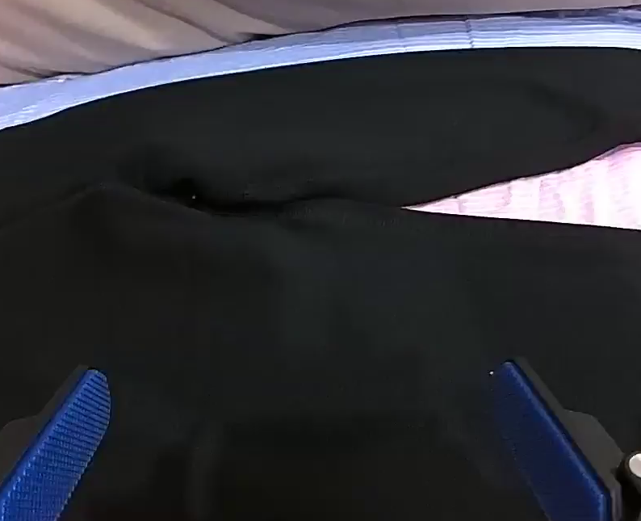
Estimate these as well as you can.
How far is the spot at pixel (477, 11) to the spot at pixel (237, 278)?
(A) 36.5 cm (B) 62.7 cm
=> A
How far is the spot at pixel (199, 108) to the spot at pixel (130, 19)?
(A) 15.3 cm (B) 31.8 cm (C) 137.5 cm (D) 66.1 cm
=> A
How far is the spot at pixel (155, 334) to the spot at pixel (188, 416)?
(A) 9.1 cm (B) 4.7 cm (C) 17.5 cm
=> B
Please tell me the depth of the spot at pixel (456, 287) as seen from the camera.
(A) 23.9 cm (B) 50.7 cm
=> A
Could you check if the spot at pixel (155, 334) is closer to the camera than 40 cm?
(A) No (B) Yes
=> B
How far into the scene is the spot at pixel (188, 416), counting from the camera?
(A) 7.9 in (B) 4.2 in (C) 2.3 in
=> A
